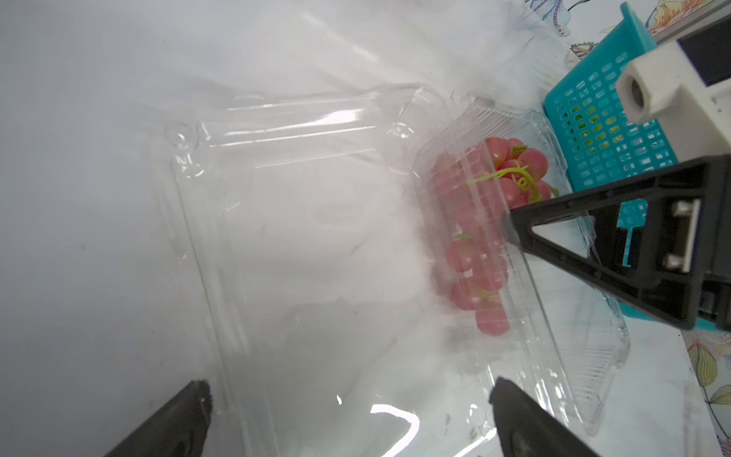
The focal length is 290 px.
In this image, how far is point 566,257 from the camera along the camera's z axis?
147mm

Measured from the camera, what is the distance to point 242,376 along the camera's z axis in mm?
110

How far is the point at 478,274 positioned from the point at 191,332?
0.151 meters

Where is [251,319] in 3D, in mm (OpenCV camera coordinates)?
(-47, 35, 117)

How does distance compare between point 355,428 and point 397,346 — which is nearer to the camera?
point 355,428

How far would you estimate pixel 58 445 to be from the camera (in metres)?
0.078

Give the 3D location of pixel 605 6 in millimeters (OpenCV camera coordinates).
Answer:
(422, -365, 535)

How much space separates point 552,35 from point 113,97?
0.671 m

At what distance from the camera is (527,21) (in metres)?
0.474

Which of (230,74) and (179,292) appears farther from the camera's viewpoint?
(230,74)

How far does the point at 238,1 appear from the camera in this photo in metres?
0.156

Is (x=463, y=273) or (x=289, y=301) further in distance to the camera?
(x=463, y=273)

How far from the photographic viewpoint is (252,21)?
0.157 m

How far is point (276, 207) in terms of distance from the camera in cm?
13.6

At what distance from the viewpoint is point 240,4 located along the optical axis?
0.155 m

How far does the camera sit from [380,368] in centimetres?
14.7

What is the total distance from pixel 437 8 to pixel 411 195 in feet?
0.701

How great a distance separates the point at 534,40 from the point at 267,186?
1.688 ft

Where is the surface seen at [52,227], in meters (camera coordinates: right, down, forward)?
(-0.101, 0.000, 0.089)

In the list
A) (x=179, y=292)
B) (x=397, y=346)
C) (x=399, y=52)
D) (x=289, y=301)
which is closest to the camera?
(x=179, y=292)

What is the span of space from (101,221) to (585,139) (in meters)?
0.450

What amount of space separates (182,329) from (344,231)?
0.275 ft

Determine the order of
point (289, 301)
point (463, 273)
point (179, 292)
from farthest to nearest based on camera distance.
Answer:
point (463, 273), point (289, 301), point (179, 292)
